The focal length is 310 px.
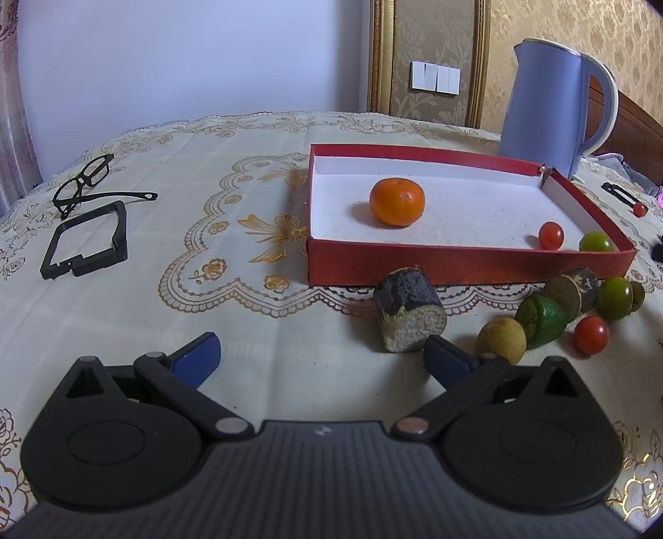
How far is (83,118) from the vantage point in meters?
0.712

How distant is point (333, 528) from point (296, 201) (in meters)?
0.262

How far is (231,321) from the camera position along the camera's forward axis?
166 mm

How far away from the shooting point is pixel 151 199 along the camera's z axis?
28.9 cm

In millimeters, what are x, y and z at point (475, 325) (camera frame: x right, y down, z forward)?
(91, 37, 167)

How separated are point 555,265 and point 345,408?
179 millimetres

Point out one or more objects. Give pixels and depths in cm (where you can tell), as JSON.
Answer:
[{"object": "small red tomato", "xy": [550, 235], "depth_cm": 21.6}, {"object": "tablecloth", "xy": [257, 332], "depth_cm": 16.1}, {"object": "round green fruit", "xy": [614, 297]}, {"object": "blue kettle", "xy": [551, 104], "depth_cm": 32.5}, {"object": "orange", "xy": [397, 202], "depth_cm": 22.7}, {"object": "yellow fruit", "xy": [500, 340], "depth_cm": 13.0}]

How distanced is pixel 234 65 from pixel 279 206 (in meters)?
0.753

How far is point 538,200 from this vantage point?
12.03 inches

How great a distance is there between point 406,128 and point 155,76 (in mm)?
759

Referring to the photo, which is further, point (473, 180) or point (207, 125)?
point (207, 125)

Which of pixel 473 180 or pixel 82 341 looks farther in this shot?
pixel 473 180

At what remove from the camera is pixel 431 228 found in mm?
244

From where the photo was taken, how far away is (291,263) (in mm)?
207

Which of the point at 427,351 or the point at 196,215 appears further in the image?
the point at 196,215

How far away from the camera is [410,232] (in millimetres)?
238

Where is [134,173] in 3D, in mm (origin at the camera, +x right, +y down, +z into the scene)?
(-264, -124, 360)

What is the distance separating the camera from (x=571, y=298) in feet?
0.485
